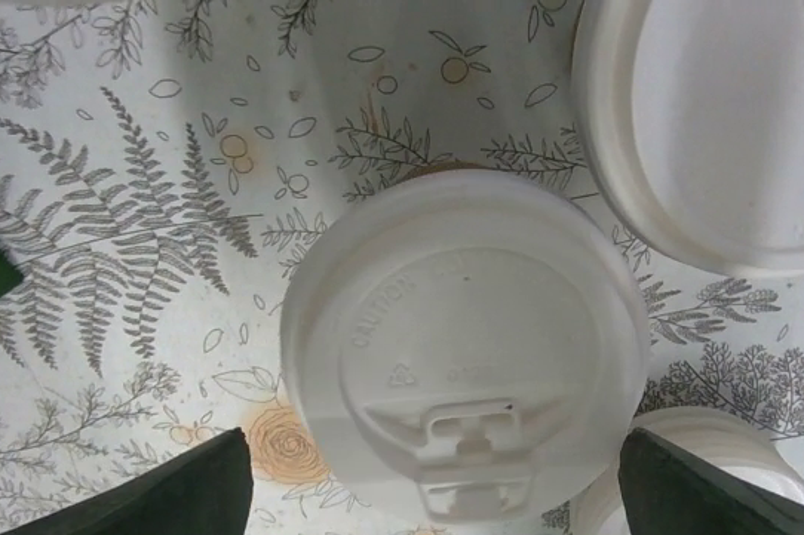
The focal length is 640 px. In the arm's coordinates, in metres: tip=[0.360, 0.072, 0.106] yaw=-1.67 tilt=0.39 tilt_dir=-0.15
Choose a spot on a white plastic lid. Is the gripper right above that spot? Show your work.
White plastic lid: at (795, 122)
Spot straight below the gripper: (434, 429)
Error right in the picture ≈ 0.071 m
Error up in the picture ≈ 0.068 m
Picture right, in the arm's axes = (cos(yaw), sin(yaw)) = (cos(-1.67), sin(-1.67)) = (-0.099, -0.995)
Picture up, in the arm's axes = (-sin(yaw), cos(yaw)) = (0.995, -0.099)
Move = error right · picture right + error up · picture up = 0.071 · (-0.099, -0.995) + 0.068 · (0.995, -0.099) = (0.061, -0.077) m
Goal = tip + move = (0.360, 0.072) + (0.061, -0.077) = (0.421, -0.005) m
Distance to move = √(0.061² + (-0.077)²) = 0.098 m
Lined up (within 0.02 m)? 0.098 ≥ 0.02, so no
